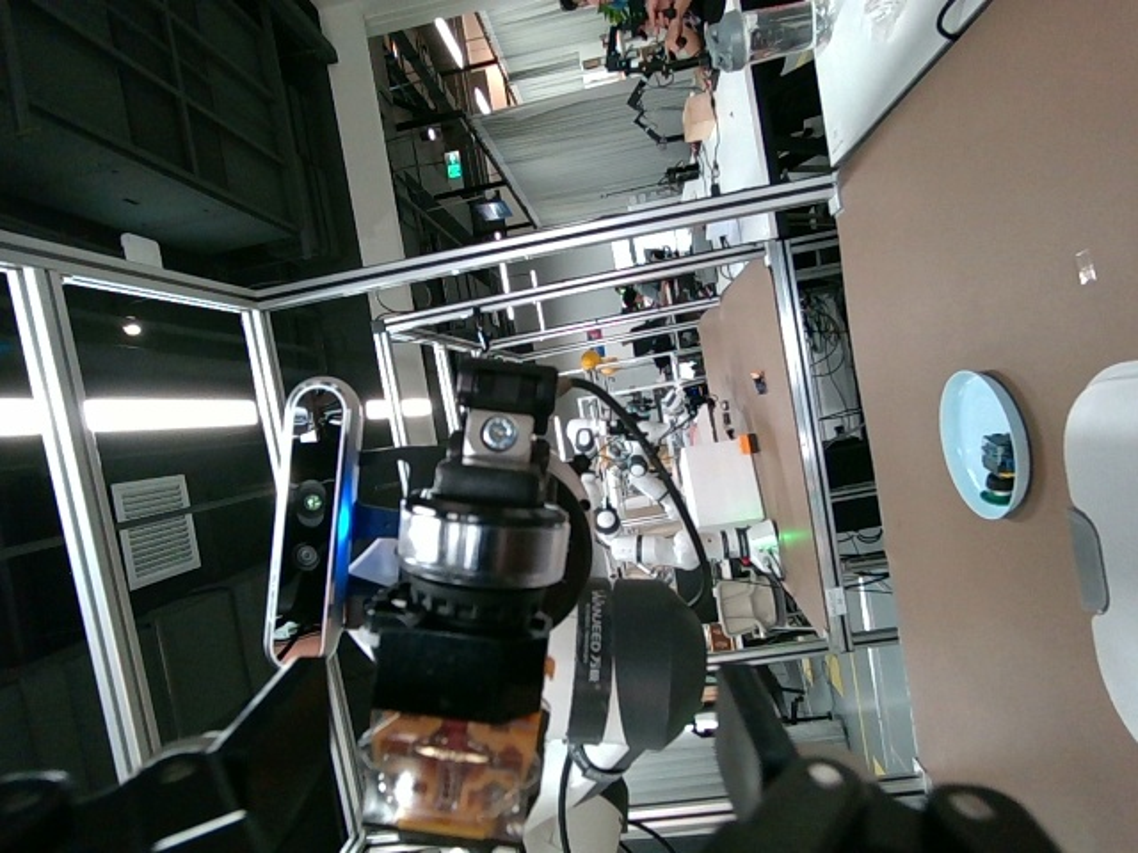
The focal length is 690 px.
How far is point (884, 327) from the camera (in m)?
1.16
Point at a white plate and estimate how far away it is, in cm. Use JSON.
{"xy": [978, 407], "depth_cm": 84.1}
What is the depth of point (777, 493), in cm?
248.4
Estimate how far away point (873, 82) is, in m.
1.03
